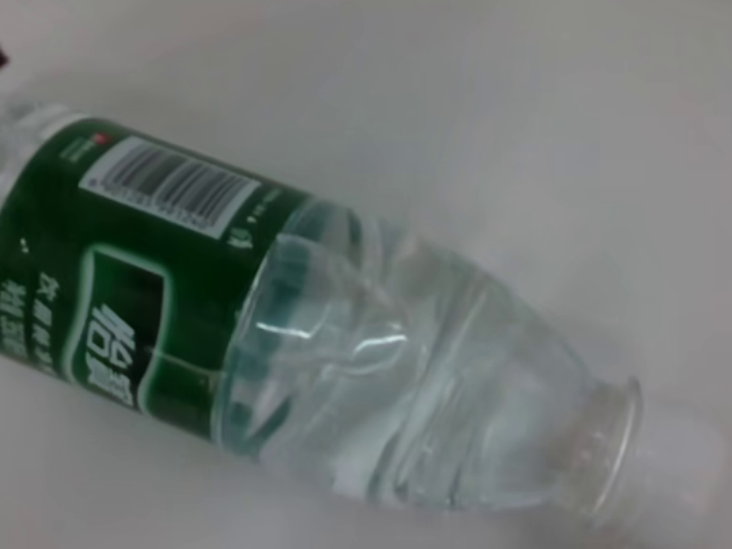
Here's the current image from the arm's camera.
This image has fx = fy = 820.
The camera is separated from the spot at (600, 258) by 21.8 centimeters.
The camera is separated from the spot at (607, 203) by 22.3 centimeters.
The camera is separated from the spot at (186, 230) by 16.1 centimeters.
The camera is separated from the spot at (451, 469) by 16.6 centimeters.
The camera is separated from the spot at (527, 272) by 21.7 centimeters.
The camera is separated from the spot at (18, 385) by 21.3 centimeters.
